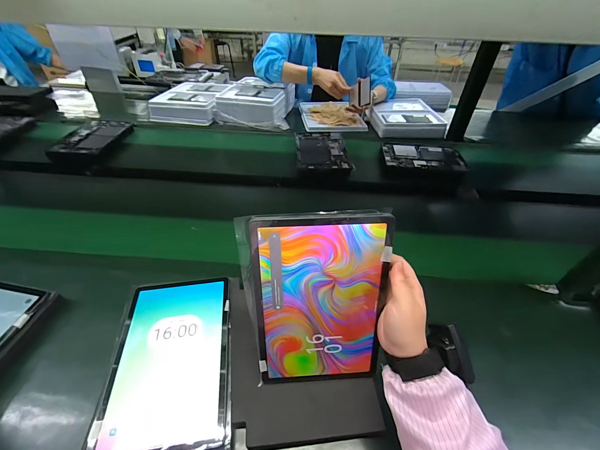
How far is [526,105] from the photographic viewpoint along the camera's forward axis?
4.376ft

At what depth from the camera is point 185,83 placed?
4.347 ft

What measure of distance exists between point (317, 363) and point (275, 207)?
0.619 meters

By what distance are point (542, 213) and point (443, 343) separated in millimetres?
772

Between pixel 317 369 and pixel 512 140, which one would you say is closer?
pixel 317 369

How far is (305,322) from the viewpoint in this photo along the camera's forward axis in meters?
0.374

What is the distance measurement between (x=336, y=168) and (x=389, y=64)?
75.4cm

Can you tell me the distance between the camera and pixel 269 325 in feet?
1.223

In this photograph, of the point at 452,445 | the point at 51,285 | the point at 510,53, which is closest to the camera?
the point at 452,445

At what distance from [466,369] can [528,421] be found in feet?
0.599

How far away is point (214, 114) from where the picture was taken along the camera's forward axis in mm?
1110

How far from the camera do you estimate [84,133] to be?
3.196 ft

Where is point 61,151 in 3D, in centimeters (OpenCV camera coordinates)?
(-74.2, -22.8, 88.2)

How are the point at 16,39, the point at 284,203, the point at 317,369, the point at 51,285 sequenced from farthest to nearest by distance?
1. the point at 16,39
2. the point at 284,203
3. the point at 51,285
4. the point at 317,369

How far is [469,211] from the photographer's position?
77.2 centimetres

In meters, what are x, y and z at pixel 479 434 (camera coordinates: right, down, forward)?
(0.191, 0.223, 0.302)

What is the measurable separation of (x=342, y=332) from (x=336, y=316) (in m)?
0.031

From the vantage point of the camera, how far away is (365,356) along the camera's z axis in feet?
1.338

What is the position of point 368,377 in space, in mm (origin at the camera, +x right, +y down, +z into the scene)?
(100, 223, 415)

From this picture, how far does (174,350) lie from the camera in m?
0.438

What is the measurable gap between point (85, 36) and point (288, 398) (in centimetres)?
155.9

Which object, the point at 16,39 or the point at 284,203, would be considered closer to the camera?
the point at 284,203

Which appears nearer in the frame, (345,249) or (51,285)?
(345,249)
